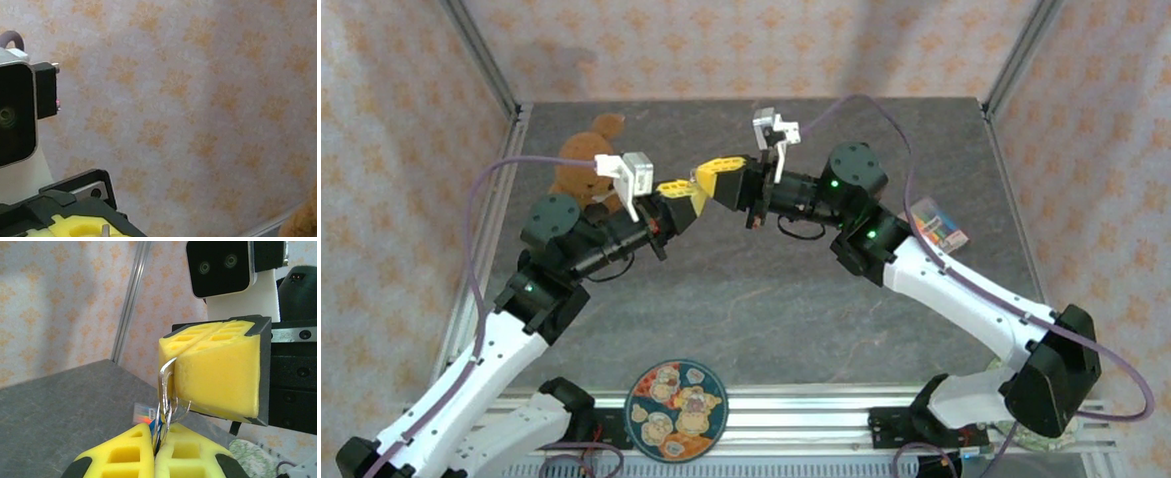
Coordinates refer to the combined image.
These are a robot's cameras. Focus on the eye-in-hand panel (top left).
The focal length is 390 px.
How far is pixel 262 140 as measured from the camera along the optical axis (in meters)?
0.732

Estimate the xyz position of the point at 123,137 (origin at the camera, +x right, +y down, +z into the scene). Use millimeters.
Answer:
(-63, 33, 669)

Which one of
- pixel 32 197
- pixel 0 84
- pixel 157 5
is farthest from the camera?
pixel 157 5

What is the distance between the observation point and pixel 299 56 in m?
0.706

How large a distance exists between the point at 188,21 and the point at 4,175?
536mm

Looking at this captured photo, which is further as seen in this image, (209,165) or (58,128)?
(209,165)

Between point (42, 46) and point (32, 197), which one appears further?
point (42, 46)

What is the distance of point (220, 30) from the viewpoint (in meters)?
0.660

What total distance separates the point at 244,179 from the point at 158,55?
0.937 ft

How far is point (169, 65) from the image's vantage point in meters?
0.655

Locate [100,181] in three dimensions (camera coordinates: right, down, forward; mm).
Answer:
(-29, 31, 188)

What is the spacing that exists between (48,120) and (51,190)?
477 mm

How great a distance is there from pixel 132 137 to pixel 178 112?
92 mm

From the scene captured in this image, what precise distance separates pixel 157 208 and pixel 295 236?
0.963ft

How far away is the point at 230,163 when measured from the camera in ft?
2.393

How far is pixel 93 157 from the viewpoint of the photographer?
0.665 meters

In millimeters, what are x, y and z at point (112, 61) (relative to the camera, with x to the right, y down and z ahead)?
(-75, -94, 630)

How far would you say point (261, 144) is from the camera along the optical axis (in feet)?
2.407

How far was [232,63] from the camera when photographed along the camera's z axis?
2.231ft

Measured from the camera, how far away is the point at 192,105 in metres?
0.683

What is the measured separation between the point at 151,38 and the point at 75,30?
12.5cm

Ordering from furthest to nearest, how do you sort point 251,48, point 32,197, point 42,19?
point 251,48 → point 42,19 → point 32,197
